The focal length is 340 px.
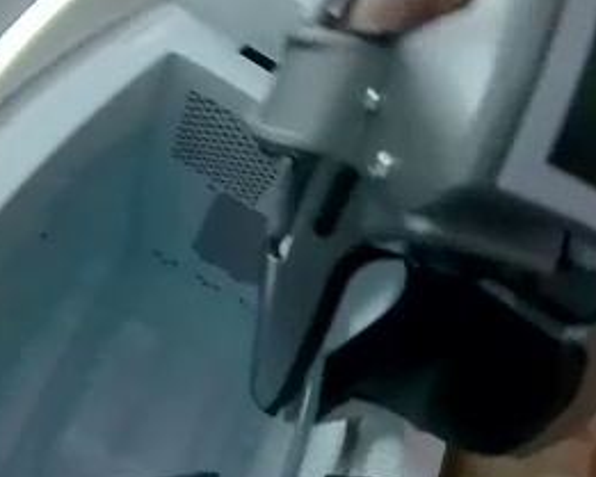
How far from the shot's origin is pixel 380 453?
129mm

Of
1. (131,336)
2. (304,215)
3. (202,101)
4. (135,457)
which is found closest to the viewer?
(304,215)

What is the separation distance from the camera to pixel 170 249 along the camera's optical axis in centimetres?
31.6

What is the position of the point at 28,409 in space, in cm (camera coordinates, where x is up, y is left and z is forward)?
(-14.5, 24.5, 23.5)

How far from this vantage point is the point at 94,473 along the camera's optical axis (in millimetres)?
245

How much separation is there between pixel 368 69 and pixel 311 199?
0.136 ft

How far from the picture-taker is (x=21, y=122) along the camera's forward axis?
109 millimetres

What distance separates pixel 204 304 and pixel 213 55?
0.860 ft

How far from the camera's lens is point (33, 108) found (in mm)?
113

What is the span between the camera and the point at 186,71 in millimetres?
168

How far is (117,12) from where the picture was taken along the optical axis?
0.156 m

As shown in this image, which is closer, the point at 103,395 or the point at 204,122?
the point at 204,122

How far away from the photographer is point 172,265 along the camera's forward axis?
0.357m

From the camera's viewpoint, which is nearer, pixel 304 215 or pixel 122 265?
pixel 304 215

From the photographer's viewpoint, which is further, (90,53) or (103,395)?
(103,395)

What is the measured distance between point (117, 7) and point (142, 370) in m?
0.307

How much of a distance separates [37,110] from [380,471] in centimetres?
20.1

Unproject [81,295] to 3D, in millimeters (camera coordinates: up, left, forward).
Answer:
(-48, 209, 295)

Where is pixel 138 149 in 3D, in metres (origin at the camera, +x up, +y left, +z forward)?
(0.057, 0.096, 0.203)

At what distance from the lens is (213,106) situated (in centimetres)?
18.0

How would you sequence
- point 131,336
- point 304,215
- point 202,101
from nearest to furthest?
point 304,215 → point 202,101 → point 131,336

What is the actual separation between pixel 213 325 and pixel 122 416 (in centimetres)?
13.6

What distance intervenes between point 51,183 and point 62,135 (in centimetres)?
2.1
